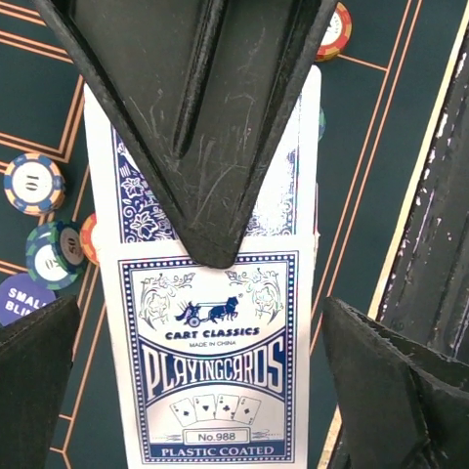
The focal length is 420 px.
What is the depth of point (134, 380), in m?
0.135
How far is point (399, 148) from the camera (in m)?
0.307
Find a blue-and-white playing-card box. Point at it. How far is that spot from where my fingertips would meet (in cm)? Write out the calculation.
Where the fingertips would meet: at (199, 307), depth ≈ 14.8 cm
Blue-and-white playing-card box: at (211, 324), depth ≈ 13.0 cm
Ahead = object depth - fingertip depth = 13.0 - 14.8 = -1.8 cm
Right of the fingertips ≈ 0.5 cm
Down from the fingertips ≈ 0.3 cm
Distance = √(ahead² + right² + down²) = √((-1.8)² + 0.5² + 0.3²) = 1.9 cm
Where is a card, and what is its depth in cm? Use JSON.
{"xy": [248, 405], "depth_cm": 13.8}
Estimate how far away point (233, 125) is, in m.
0.107
